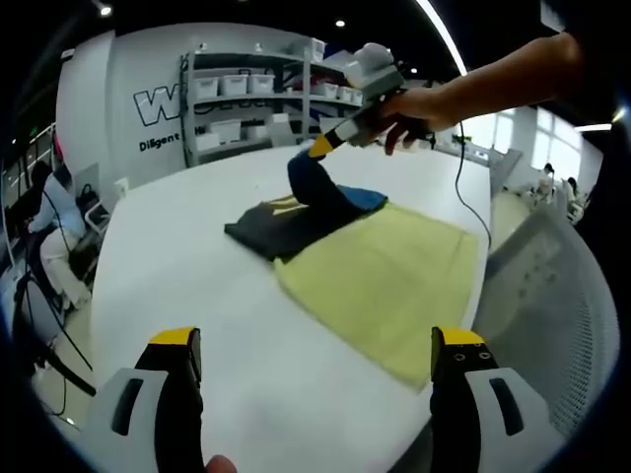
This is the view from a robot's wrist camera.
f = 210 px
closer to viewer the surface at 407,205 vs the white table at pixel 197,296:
the white table at pixel 197,296
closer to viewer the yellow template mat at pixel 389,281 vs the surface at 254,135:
the yellow template mat at pixel 389,281
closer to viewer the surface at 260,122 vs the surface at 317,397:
the surface at 317,397
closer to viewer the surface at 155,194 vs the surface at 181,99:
the surface at 155,194
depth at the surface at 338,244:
0.34 m
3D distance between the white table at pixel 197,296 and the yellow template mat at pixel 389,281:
0.26 m
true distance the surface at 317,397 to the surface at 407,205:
0.47 m
